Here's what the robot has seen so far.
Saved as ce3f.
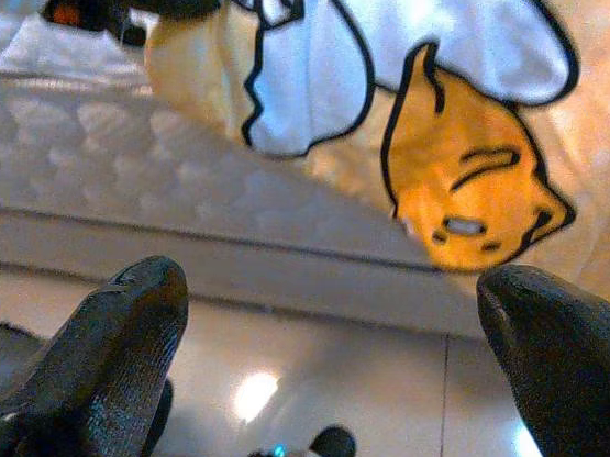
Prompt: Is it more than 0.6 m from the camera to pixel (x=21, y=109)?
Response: No.

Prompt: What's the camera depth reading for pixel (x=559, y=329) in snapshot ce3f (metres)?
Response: The depth is 0.073 m.

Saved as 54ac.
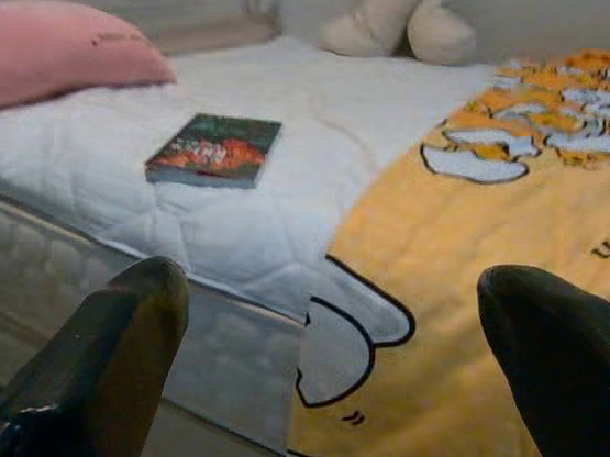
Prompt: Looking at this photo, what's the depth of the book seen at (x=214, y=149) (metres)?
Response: Roughly 0.606 m from the viewpoint.

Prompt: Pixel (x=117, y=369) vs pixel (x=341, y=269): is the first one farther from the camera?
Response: No.

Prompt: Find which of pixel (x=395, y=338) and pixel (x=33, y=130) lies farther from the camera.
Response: Probably pixel (x=33, y=130).

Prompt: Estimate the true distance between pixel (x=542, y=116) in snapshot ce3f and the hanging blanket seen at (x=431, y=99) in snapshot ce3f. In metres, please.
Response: I get 0.062 m.

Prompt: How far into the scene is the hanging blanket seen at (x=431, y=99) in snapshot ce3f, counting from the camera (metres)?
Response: It's about 0.271 m away.

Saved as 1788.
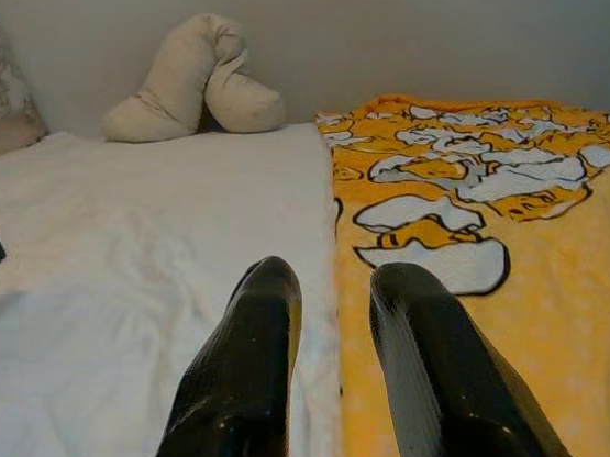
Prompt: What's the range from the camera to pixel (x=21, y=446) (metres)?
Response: 0.247 m or so.

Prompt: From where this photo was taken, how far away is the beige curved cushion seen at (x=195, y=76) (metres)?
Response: 1.130 m, roughly.

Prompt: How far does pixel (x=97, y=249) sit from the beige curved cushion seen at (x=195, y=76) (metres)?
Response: They're about 0.760 m apart.

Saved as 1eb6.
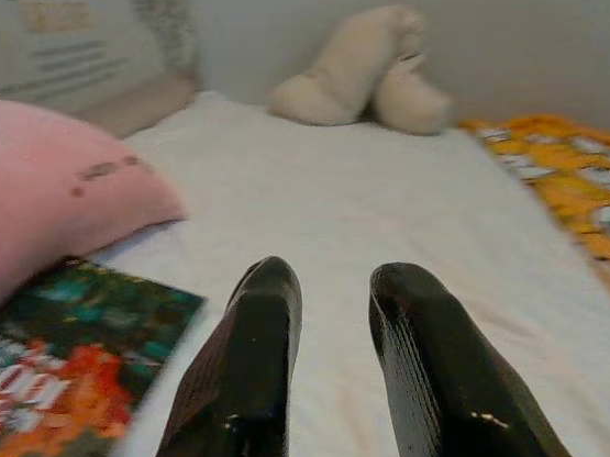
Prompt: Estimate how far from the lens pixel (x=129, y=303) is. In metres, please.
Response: The depth is 0.395 m.

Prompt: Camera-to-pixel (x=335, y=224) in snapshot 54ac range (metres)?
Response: It's roughly 0.480 m from the lens.

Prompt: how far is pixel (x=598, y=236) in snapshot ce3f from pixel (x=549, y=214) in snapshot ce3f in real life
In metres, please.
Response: approx 0.044 m

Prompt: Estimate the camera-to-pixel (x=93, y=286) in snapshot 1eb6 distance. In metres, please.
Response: The camera is 0.402 m from pixel (x=93, y=286) in snapshot 1eb6.

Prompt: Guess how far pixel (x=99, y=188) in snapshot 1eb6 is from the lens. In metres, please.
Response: It's roughly 0.442 m from the lens.

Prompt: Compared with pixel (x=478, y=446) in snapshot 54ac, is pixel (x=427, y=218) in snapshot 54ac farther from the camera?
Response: Yes.

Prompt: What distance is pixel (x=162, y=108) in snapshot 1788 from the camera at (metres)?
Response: It's roughly 1.136 m from the lens.

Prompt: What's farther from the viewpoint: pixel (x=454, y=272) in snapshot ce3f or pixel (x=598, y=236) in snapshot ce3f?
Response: It would be pixel (x=454, y=272) in snapshot ce3f.

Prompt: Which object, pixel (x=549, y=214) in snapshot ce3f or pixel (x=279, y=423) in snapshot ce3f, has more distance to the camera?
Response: Pixel (x=279, y=423) in snapshot ce3f, it's more distant.

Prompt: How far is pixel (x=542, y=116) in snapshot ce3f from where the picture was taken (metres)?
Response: Maybe 0.251 m.

